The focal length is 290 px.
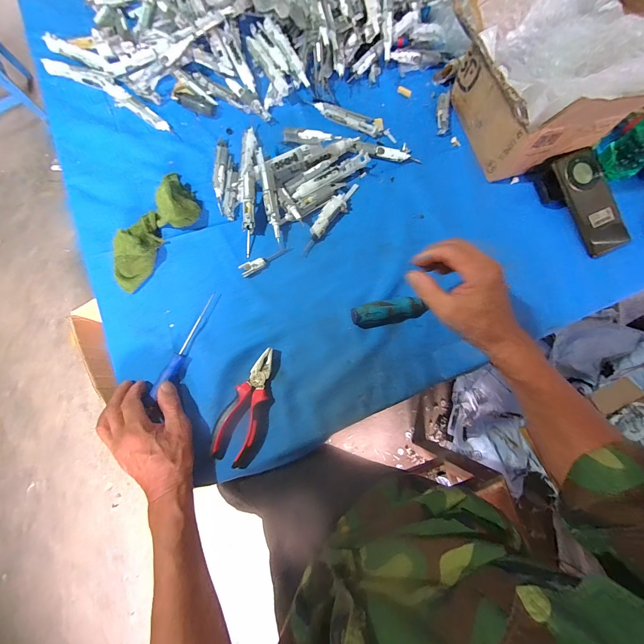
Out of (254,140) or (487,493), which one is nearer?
(254,140)

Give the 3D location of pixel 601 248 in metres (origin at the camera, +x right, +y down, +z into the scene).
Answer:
(0.439, -0.115, 0.456)

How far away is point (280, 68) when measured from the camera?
20.13 inches

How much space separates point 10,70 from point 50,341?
3.668 feet

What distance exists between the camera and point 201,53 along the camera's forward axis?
51.4 centimetres

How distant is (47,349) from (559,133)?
153.4 centimetres

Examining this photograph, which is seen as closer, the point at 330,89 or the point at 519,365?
the point at 519,365

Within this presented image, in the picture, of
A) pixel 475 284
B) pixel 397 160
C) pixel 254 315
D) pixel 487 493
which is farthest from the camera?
pixel 487 493

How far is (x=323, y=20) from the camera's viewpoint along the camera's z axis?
1.508 ft

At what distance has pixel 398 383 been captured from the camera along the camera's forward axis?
41.7cm

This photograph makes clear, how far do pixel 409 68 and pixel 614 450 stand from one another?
65.6 centimetres

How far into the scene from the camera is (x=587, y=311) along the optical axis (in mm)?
449

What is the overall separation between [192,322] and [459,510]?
47.1cm

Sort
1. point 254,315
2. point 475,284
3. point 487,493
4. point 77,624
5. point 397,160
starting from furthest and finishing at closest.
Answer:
point 77,624, point 487,493, point 397,160, point 254,315, point 475,284

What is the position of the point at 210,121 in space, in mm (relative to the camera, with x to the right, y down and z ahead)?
(-197, -357, 516)

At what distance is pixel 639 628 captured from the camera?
0.19 m

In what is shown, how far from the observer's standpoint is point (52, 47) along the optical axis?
1.767ft

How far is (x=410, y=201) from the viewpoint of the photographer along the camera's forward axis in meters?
0.49

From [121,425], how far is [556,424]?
1.628ft

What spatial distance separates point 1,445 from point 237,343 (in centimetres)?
116.8

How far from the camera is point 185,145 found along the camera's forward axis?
51.1cm

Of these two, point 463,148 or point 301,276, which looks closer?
point 301,276

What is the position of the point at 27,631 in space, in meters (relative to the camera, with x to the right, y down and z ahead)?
(-0.886, 0.931, 0.874)
